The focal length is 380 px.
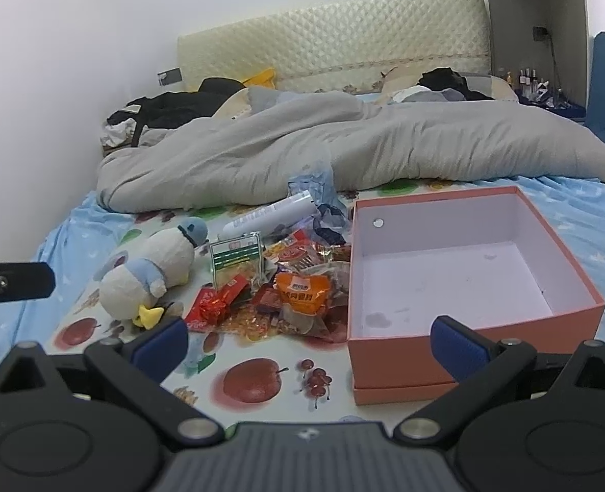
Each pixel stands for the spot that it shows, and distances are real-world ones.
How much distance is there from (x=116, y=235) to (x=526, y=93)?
208.5 centimetres

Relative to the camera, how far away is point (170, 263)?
676 millimetres

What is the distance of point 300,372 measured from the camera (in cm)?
50.6

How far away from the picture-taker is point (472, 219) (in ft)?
2.108

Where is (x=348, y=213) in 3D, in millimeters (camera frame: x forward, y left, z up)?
(813, -98, 70)

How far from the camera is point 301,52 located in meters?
1.908

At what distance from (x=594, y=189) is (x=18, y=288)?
1.039m

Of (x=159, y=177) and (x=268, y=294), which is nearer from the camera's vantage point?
(x=268, y=294)

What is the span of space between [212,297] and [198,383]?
179 mm

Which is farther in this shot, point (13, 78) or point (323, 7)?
point (323, 7)

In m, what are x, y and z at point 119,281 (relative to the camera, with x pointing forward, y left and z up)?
(0.602, 0.317, -0.064)

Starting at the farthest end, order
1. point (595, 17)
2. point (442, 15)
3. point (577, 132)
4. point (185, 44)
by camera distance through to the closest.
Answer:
point (185, 44) → point (442, 15) → point (595, 17) → point (577, 132)

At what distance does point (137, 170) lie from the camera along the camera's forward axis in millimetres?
1137

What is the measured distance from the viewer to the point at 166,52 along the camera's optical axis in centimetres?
206.5

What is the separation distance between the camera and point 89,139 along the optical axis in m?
1.843

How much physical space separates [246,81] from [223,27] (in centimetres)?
38.9

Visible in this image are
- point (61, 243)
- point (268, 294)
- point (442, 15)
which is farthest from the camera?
point (442, 15)

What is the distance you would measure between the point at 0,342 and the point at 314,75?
6.321 ft

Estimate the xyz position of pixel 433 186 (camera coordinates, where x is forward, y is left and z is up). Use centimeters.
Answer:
(90.1, -32.8, 14.7)

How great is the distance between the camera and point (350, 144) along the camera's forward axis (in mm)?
924

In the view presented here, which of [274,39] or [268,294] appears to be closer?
[268,294]

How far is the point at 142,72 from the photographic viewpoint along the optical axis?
7.038ft

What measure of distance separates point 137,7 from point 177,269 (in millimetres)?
2118
